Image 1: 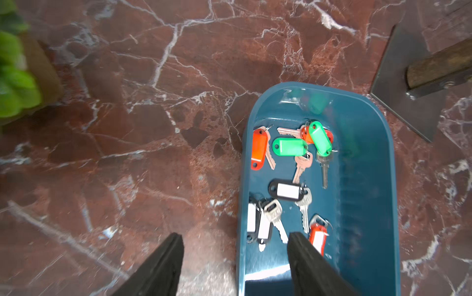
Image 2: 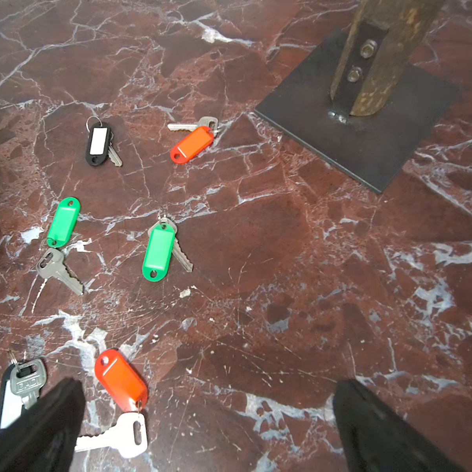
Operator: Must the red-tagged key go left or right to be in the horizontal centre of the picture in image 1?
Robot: left
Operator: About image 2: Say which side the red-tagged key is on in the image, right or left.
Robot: left
